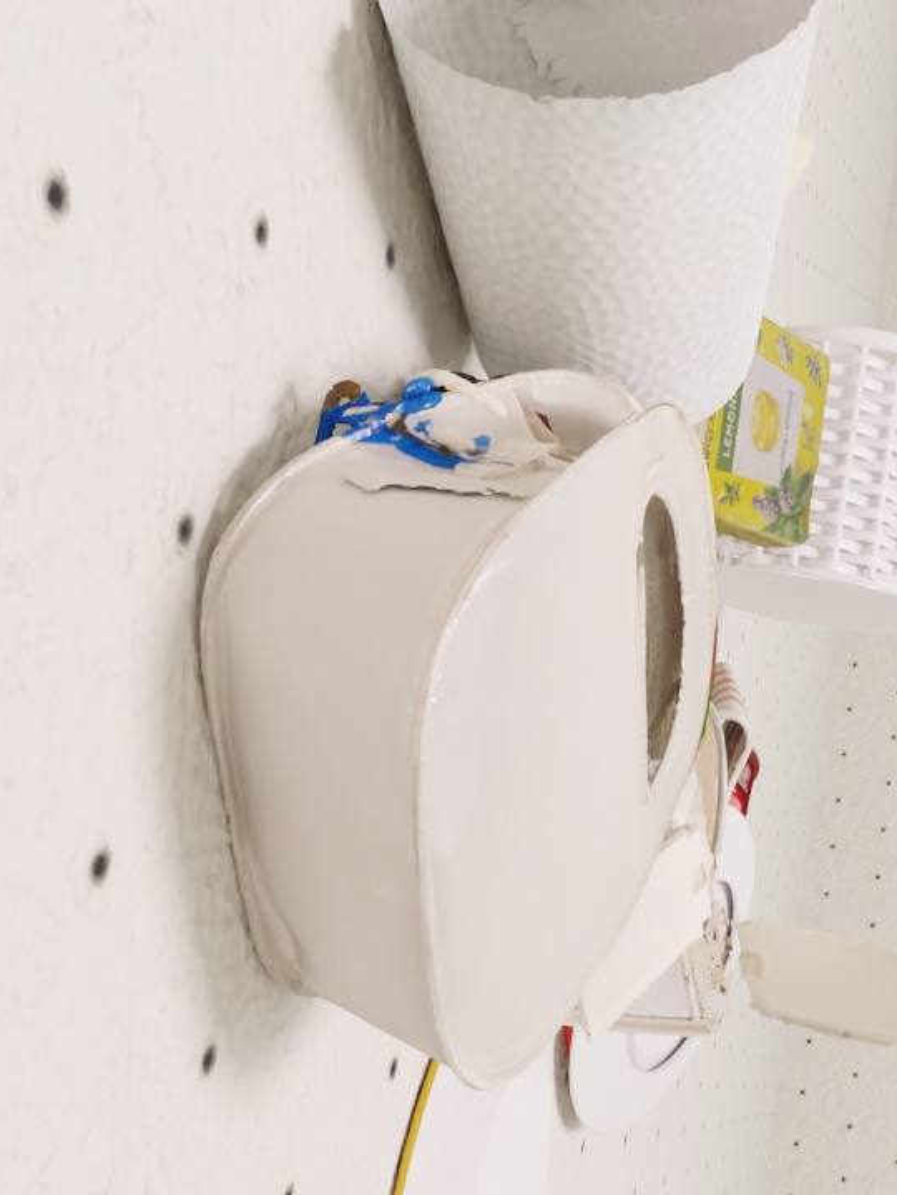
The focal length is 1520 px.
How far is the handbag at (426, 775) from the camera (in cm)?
46.9
